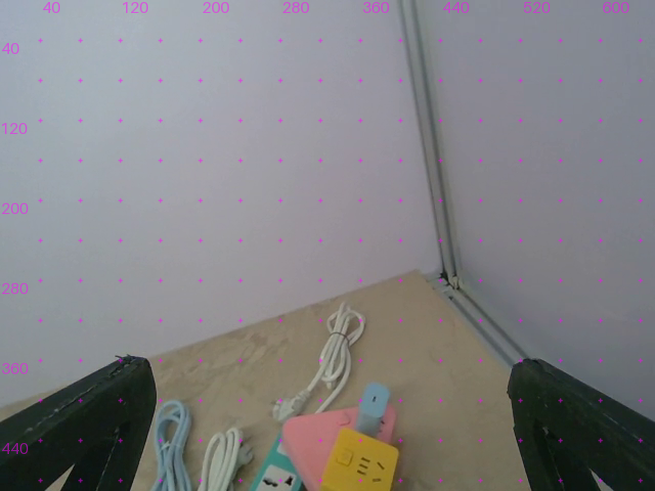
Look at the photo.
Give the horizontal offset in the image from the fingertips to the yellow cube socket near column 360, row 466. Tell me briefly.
Maybe 1.1 in to the right.
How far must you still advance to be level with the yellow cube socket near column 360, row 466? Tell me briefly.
Roughly 6.4 in.
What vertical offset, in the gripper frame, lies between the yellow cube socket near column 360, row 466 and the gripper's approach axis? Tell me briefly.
Should be 10.4 in down.
